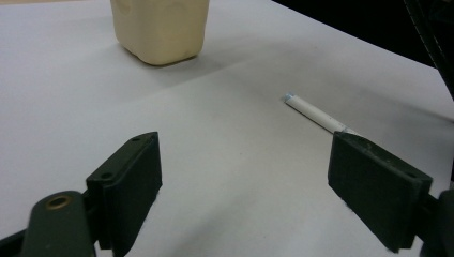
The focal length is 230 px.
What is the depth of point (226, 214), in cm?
14.8
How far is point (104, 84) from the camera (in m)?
0.22
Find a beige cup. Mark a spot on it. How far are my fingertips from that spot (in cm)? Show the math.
Where the fingertips would meet: pixel (246, 144), depth ≈ 11.4 cm
Beige cup: pixel (160, 25), depth ≈ 22.0 cm
Ahead = object depth − fingertip depth = 22.0 − 11.4 = 10.6 cm
Right of the fingertips ≈ -7.3 cm
Down from the fingertips ≈ -10.6 cm
Distance = √(ahead² + right² + down²) = √(10.6² + (-7.3)² + (-10.6)²) = 16.7 cm
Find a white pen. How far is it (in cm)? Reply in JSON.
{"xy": [309, 110], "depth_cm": 23.8}
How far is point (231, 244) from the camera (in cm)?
13.5
